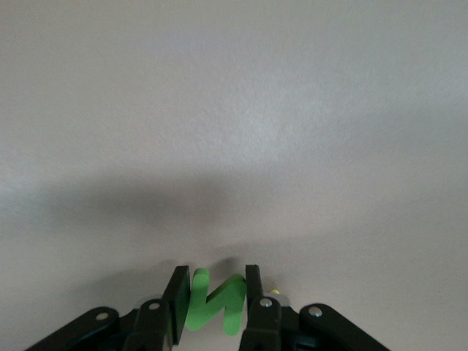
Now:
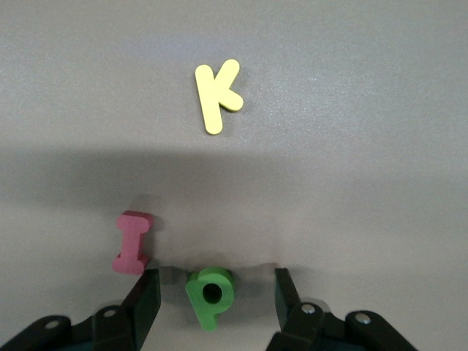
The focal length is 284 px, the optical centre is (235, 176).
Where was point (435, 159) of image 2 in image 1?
out of view
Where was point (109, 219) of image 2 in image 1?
out of view
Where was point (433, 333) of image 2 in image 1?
out of view
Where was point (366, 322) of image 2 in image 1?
on the gripper
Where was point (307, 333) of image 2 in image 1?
on the gripper
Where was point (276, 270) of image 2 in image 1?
on the gripper
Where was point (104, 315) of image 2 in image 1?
on the gripper
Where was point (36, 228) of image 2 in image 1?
out of view
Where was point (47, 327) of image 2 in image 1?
on the gripper
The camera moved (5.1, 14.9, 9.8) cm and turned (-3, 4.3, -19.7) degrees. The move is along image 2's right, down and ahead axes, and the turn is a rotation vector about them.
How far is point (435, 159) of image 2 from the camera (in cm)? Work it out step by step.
Match in image 1: out of view, so can't triangulate
Depth ≈ 14.7 cm
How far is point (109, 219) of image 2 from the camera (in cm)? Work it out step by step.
Match in image 1: out of view, so can't triangulate
Depth ≈ 14.5 cm
